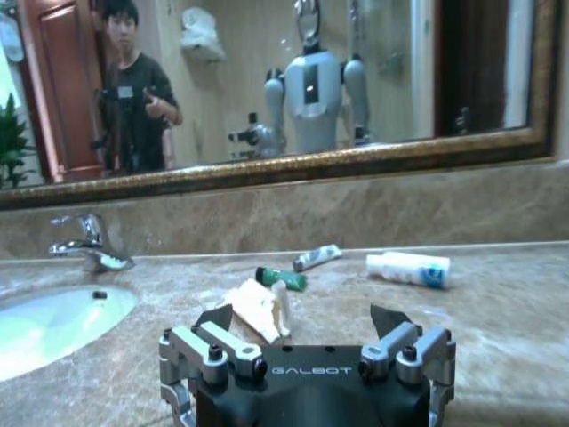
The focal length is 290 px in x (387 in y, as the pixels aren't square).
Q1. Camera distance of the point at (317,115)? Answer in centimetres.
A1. 135.9 cm

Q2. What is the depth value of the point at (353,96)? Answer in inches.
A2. 55.2 in

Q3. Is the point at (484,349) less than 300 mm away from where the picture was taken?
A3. No

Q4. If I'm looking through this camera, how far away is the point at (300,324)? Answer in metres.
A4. 0.451 m

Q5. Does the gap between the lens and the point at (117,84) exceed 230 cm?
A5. No

